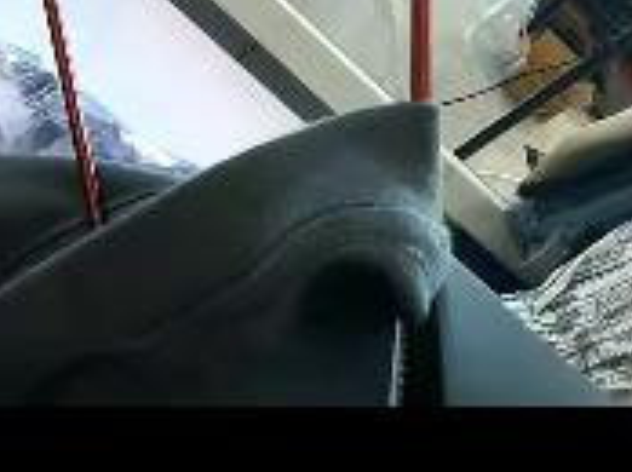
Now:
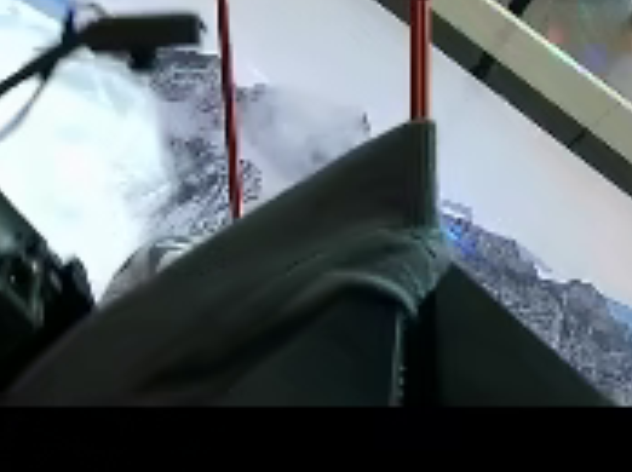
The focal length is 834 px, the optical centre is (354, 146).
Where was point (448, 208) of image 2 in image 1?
[96, 119]
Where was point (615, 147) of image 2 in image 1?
[288, 64]
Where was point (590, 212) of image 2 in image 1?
[253, 129]
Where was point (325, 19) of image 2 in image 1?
out of view
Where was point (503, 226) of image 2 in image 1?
[157, 141]
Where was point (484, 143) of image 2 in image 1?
[144, 48]
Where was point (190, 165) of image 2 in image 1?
out of view
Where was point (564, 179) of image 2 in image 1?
[229, 93]
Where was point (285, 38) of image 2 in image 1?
out of view
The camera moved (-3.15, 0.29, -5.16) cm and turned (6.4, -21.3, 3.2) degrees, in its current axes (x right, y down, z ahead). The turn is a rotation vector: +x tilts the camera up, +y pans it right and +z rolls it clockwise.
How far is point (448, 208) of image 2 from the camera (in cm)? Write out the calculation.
Match in image 1: (96, 119)
Lens distortion: small
With the camera's turn undone = (96, 119) rotated by (-6.4, 21.3, -3.2) degrees = (415, 218)
Disparity in x = 415 - 448 = -33 px
Pixels from centre = 415 - 354 = 61 px
Depth = (focal length × move right - pixels from centre × move ahead) / disparity = (834 × (-3.15) - 61 × (-5.16)) / (-33) = (-2627.1 - (-314.76)) / (-33) = -2312.34 / (-33) = 70.1 cm
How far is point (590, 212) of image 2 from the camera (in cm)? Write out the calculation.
Match in image 1: (253, 129)
Lens distortion: small
With the camera's turn undone = (253, 129) rotated by (-6.4, 21.3, -3.2) degrees = (570, 221)
Disparity in x = 570 - 590 = -20 px
Pixels from centre = 570 - 354 = 216 px
Depth = (focal length × move right - pixels from centre × move ahead) / disparity = (834 × (-3.15) - 216 × (-5.16)) / (-20) = (-2627.1 - (-1114.56)) / (-20) = -1512.54 / (-20) = 75.6 cm
